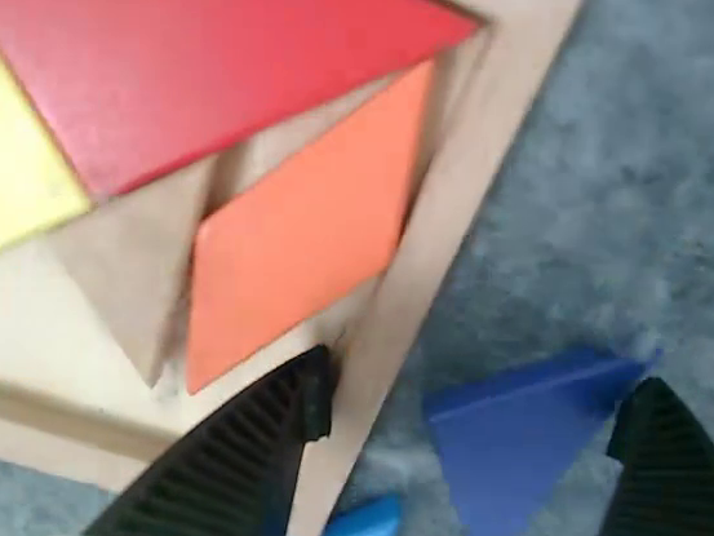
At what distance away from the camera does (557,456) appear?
0.124 m

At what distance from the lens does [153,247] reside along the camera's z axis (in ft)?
0.365

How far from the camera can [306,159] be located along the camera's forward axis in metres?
0.105

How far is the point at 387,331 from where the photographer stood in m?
0.118

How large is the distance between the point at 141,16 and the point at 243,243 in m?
0.042

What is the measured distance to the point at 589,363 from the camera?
0.384ft

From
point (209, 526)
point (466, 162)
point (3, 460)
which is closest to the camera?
point (209, 526)

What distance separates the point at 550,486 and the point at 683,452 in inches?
1.51

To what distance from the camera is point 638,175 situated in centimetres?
10.7

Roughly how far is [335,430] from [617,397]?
0.192ft

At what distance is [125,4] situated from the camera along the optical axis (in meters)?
0.096

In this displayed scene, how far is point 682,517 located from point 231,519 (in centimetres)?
6.4

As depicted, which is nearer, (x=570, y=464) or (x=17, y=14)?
(x=17, y=14)

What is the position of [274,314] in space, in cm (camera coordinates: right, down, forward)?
(-1.6, 0.9, 11.6)

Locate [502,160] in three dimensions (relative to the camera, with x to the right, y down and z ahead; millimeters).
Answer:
(27, -20, 107)

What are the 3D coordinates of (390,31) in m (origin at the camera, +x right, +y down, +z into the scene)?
(0.006, -0.039, 0.097)

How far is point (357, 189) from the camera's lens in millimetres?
107

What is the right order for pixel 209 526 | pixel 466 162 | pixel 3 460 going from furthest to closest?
pixel 3 460
pixel 466 162
pixel 209 526

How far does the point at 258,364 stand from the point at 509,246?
0.057 meters

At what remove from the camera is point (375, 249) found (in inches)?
4.37

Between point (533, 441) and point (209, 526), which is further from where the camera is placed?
point (533, 441)
